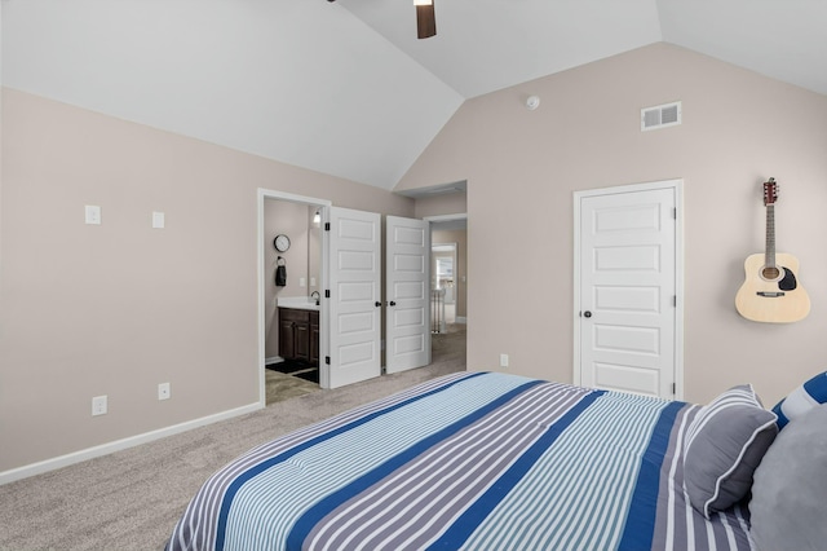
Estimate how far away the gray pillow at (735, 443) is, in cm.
102.4
